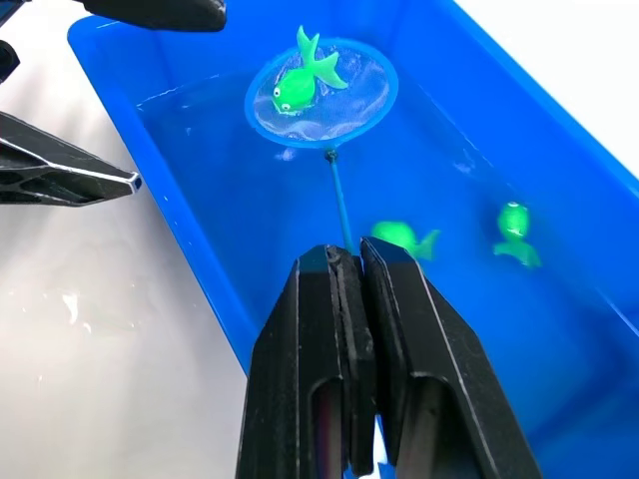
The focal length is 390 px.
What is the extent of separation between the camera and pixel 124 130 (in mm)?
174

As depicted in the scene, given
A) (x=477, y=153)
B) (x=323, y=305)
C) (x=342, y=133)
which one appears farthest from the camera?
(x=477, y=153)

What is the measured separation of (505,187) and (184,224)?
181mm

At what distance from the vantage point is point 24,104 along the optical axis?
25.1 cm

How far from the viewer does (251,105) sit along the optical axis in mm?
185

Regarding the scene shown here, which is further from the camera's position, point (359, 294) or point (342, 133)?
point (342, 133)

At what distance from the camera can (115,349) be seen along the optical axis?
0.650ft

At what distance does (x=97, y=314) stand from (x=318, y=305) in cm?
18.5

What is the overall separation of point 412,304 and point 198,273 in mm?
95

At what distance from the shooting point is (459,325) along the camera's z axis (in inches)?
2.51

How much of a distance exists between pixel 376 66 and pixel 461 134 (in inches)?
3.47

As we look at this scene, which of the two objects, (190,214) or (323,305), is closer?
(323,305)

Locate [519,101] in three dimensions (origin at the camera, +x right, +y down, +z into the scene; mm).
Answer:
(104, -70, 203)

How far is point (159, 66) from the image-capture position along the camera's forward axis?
0.226 metres

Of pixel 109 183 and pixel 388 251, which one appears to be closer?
pixel 388 251

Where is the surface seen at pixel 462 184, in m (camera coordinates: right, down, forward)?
(0.083, -0.030, 0.228)

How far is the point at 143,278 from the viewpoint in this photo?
0.700ft

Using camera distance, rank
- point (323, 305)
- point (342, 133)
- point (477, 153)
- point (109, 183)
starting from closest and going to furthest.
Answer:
1. point (323, 305)
2. point (109, 183)
3. point (342, 133)
4. point (477, 153)

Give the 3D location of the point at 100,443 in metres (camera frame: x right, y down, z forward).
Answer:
(-0.102, 0.097, 0.180)

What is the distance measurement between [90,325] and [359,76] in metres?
0.186

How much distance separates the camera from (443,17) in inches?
8.69

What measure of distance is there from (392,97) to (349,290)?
0.422ft

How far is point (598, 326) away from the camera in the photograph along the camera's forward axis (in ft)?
0.639
